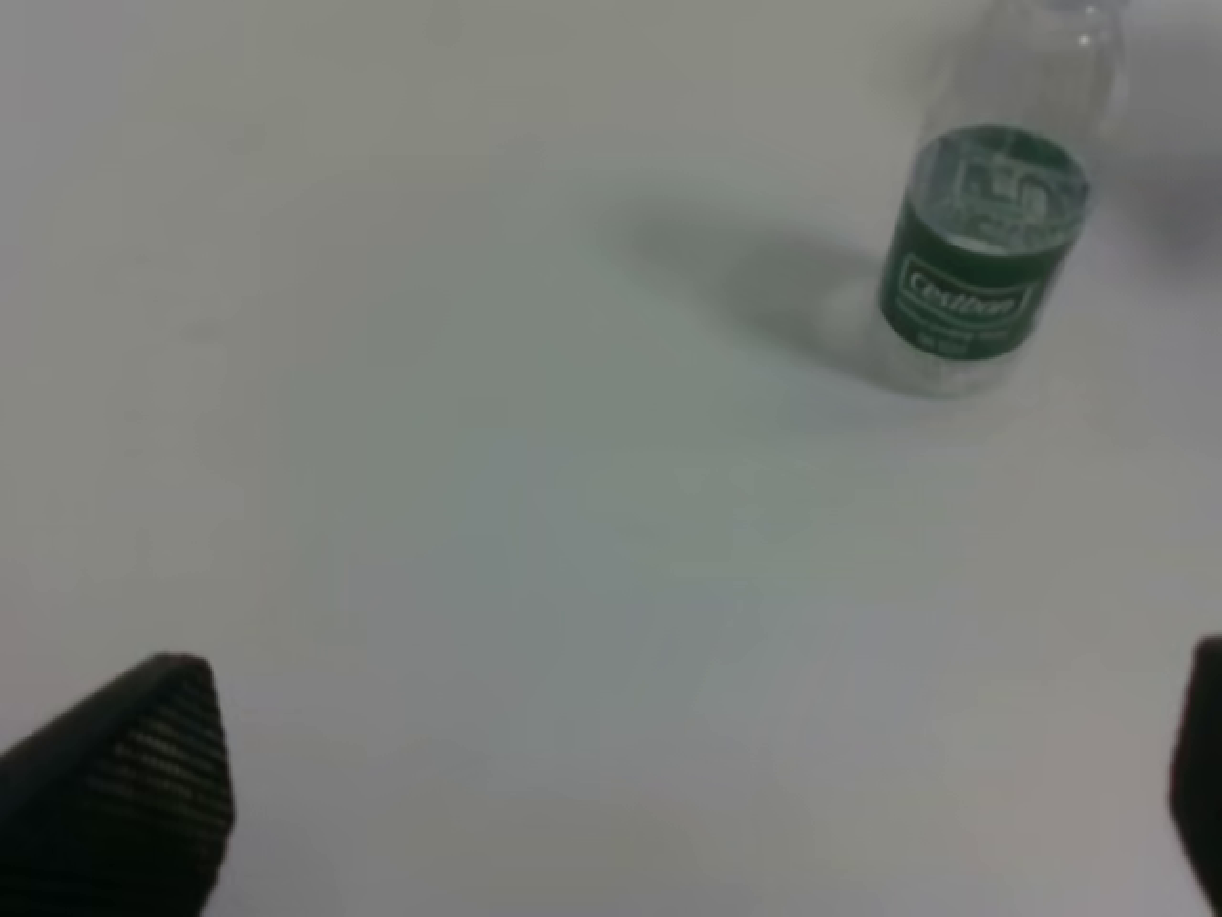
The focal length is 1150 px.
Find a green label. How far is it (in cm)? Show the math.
Location: (990, 220)
Endpoints: (902, 219), (1059, 267)
Size in the image = √((1059 − 902)² + (267 − 219)²) = 164 px
Physical size ≈ 5.2 cm
Distance = focal length × physical size / size in the image = 1150 × 5.2 / 164 = 36.5 cm
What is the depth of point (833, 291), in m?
0.459
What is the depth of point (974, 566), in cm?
38.4
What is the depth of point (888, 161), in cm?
50.7
